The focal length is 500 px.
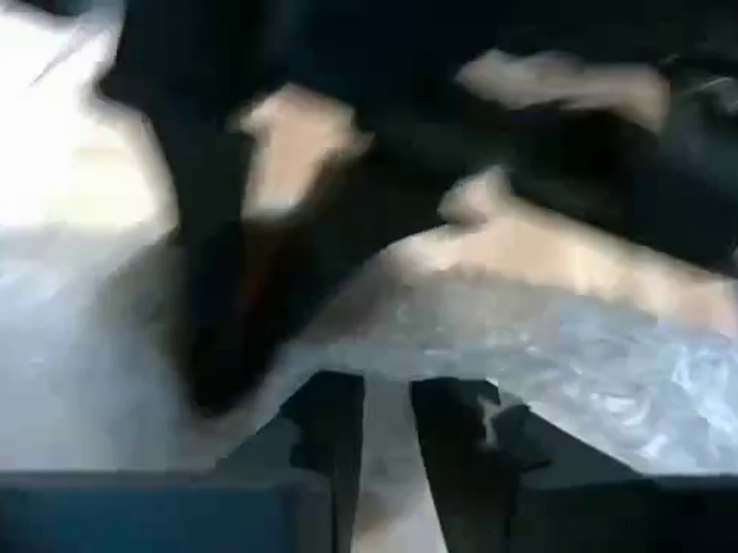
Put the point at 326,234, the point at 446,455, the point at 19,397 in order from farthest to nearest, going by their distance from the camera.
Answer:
the point at 19,397 → the point at 326,234 → the point at 446,455

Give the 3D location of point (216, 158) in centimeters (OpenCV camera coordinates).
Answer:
(-3.0, -2.3, 9.5)

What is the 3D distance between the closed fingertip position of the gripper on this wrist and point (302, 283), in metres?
0.028

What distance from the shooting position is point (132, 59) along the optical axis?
0.084 meters

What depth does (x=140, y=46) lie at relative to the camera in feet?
0.275

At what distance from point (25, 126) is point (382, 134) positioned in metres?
0.252

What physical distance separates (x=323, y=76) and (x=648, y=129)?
6.2 cm

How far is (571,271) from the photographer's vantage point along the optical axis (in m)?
0.282

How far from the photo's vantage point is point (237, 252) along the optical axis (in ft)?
0.369

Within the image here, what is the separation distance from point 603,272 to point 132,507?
29.5cm

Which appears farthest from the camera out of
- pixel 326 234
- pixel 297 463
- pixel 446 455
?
pixel 326 234

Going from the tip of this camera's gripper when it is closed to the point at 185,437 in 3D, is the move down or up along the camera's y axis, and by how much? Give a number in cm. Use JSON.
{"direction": "down", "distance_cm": 4.2}

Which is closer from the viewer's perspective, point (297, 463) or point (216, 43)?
point (297, 463)

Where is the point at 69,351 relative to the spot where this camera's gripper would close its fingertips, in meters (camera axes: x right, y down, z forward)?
(-0.128, 0.010, 0.088)

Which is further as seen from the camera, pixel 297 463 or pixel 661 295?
pixel 661 295

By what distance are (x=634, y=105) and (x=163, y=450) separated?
184mm

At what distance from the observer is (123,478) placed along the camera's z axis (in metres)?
0.034

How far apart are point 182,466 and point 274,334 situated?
9.6 cm

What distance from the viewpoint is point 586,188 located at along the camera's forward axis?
4.02 inches

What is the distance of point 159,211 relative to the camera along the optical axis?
0.803ft

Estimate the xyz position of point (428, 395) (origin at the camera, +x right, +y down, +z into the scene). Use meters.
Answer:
(0.011, 0.022, 0.092)

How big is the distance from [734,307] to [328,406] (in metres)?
0.307

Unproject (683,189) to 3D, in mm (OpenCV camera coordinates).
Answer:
(60, -17, 99)

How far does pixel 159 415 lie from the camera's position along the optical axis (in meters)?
0.191

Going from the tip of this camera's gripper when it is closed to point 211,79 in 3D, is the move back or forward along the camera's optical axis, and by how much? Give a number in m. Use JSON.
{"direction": "back", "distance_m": 0.023}

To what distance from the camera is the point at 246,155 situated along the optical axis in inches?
3.82

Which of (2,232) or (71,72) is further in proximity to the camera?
(71,72)
